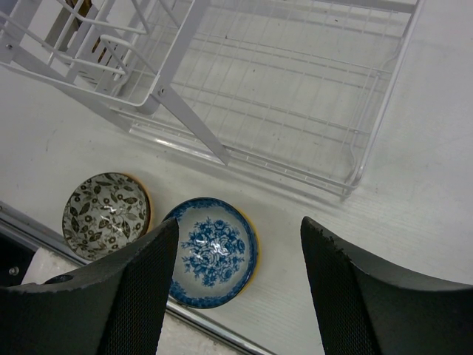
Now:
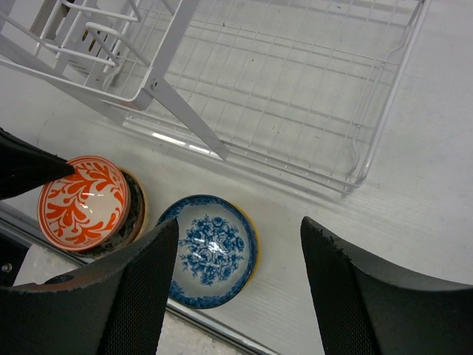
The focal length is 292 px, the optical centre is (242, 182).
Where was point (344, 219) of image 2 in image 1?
[342, 222]
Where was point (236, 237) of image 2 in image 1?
[237, 240]
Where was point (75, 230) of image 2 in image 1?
moved
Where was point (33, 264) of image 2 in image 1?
[39, 267]
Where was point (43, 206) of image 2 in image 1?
moved
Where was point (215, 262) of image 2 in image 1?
[217, 264]
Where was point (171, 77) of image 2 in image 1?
[175, 86]
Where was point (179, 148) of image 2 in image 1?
[183, 154]
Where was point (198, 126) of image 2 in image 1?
[200, 131]
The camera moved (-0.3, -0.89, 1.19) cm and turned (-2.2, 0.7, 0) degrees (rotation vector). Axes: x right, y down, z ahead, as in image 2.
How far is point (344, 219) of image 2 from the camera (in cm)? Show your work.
In image 1: (342, 222)
Lens distortion: small
Corrected for the turn = (342, 222) rotated by (2.2, -0.7, 0) degrees = (338, 210)
Shift in y = 210 - 219 = -9 px, too small to triangulate
Depth ≈ 36.7 cm
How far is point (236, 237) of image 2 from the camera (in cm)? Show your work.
In image 1: (237, 240)
Lens distortion: small
Corrected for the turn = (237, 240) rotated by (2.2, -0.7, 0) degrees = (233, 228)
Shift in y = 228 - 237 = -9 px, too small to triangulate
Depth ≈ 34.3 cm
